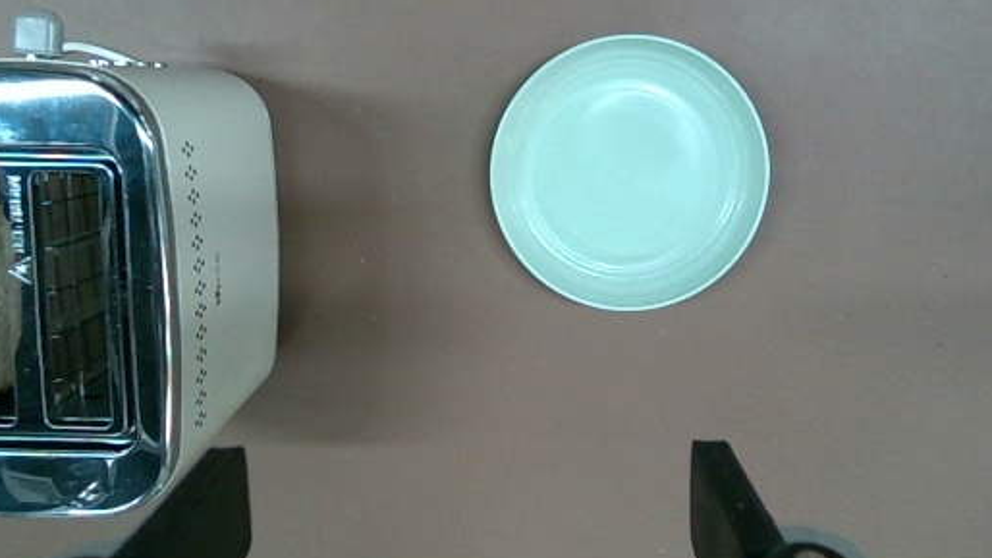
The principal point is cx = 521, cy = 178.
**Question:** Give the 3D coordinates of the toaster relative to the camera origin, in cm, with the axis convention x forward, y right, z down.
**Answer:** (37.9, -20.1, -0.5)

